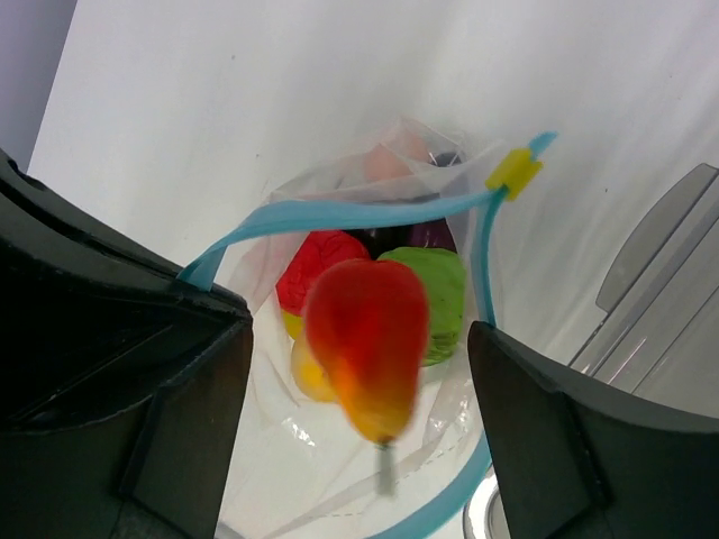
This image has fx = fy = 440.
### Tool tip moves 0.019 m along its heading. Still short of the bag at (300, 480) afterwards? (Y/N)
Y

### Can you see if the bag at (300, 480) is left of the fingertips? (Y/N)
Y

